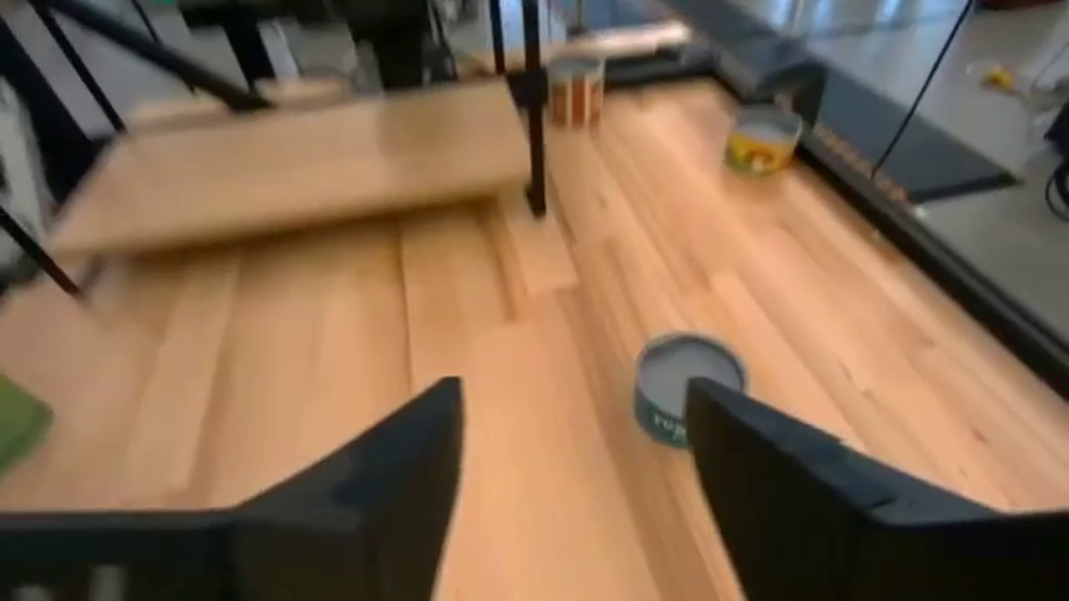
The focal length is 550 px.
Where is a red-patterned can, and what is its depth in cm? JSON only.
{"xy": [577, 72], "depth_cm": 56.9}
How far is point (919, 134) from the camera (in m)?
2.122
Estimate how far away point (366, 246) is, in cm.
47.3
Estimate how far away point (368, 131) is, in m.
0.526
